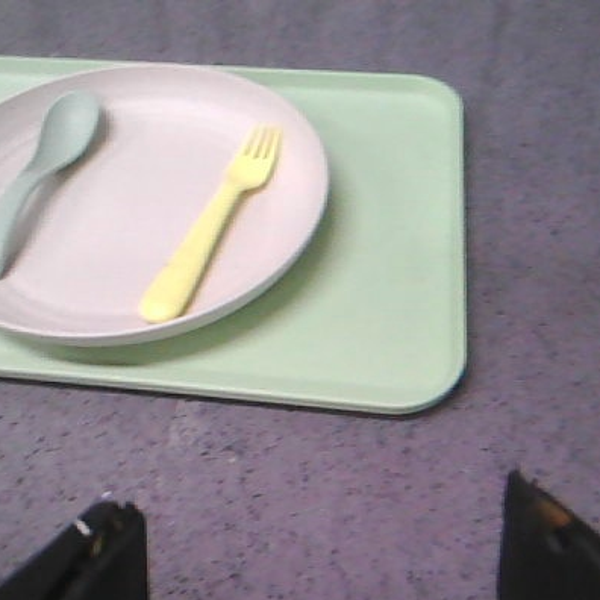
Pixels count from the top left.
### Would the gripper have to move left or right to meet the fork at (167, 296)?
left

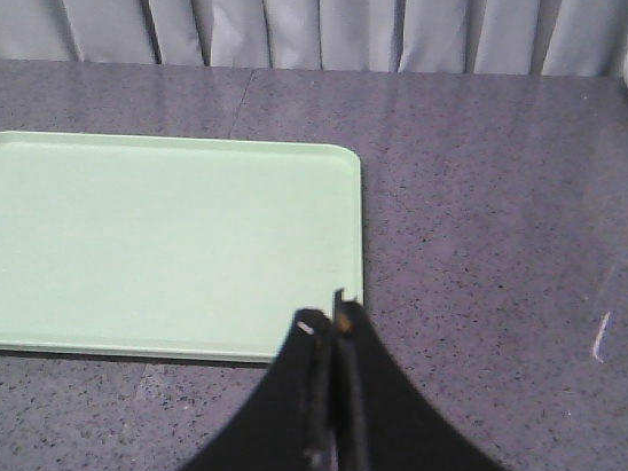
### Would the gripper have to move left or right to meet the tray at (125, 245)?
left

